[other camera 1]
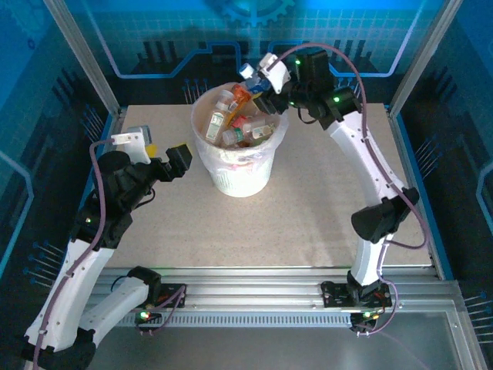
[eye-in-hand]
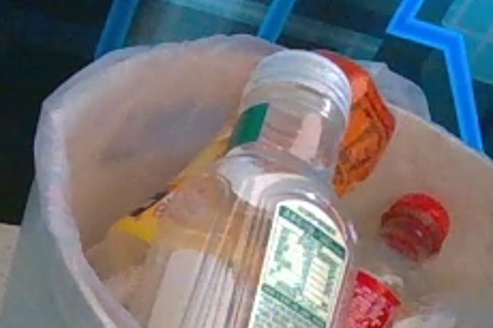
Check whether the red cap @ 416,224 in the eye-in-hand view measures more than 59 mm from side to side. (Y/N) N
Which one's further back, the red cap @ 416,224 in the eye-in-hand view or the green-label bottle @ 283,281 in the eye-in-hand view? the red cap
